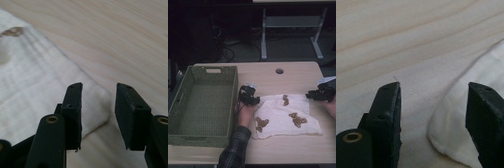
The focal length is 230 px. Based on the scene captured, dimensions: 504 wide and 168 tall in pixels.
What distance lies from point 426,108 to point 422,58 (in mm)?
32

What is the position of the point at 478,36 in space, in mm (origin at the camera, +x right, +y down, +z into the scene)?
(38, -30, 146)

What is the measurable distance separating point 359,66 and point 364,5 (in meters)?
0.047

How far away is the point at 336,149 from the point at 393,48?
8.8 cm

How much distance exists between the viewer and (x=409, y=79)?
13.0 centimetres

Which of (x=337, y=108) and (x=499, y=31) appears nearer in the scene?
(x=337, y=108)

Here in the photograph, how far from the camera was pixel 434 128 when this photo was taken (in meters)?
0.119

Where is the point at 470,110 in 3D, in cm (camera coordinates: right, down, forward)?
(2.1, 1.1, 9.5)

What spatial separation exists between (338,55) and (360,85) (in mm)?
25

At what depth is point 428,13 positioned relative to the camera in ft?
0.499

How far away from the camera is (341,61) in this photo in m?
0.133

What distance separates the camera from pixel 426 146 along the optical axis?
0.115m

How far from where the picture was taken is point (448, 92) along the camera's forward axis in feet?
0.421

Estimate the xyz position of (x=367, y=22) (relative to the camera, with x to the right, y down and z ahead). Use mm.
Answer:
(-34, -40, 146)

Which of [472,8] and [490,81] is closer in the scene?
[490,81]

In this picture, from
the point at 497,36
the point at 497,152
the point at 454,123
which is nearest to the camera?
the point at 497,152

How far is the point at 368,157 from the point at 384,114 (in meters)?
0.017

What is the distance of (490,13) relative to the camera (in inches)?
6.11

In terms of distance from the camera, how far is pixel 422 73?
133mm

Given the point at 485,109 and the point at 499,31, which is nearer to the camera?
the point at 485,109

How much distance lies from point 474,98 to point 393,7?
9.3 cm

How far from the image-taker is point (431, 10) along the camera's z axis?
15.3cm

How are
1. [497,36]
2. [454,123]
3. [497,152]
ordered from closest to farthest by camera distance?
[497,152], [454,123], [497,36]
